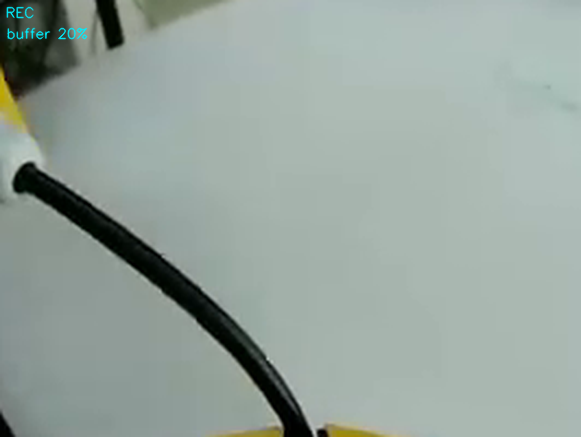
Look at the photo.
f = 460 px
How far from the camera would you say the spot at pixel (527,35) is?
about 59.4 centimetres
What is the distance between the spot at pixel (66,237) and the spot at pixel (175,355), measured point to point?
about 14.5 centimetres
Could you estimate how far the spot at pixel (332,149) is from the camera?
about 39.8 centimetres
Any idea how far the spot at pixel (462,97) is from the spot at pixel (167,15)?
about 273.1 centimetres
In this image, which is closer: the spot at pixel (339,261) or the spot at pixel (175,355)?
the spot at pixel (175,355)
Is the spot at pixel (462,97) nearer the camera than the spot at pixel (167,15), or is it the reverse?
the spot at pixel (462,97)
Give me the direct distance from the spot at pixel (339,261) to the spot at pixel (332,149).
about 12.5 centimetres
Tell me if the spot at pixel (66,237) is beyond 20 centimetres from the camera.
yes
